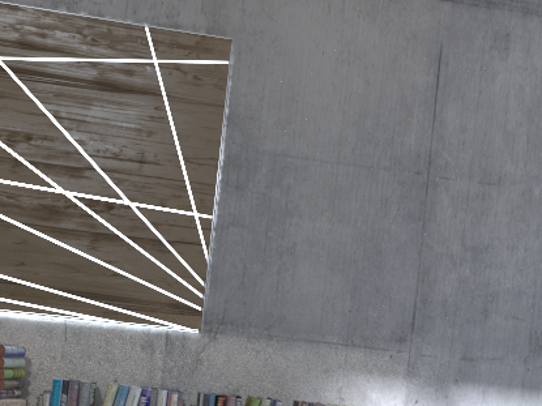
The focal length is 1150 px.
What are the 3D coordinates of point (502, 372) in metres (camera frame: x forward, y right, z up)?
(6.09, 1.25, -0.92)

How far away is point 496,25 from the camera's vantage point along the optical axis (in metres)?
6.27

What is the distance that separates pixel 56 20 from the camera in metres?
5.91

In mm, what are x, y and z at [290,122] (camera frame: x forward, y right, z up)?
(6063, 106, 418)

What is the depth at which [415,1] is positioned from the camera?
20.4ft

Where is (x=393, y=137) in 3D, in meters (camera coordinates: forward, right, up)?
(6.13, 0.66, 0.34)

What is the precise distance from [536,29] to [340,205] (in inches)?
57.9

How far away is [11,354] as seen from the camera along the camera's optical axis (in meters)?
5.44

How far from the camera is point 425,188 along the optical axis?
20.1 ft

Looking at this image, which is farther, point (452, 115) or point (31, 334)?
point (452, 115)

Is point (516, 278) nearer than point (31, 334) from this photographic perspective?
No

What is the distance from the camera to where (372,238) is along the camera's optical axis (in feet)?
19.9

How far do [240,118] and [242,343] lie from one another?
117 cm

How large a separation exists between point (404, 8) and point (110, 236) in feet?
6.49

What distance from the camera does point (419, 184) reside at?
613 cm

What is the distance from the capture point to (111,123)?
19.4 feet

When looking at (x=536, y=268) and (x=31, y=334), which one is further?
(x=536, y=268)

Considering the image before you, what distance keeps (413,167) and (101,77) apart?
5.52 ft

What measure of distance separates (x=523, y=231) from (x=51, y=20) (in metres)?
2.69

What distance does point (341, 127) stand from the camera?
20.0 feet

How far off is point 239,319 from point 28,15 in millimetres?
1845
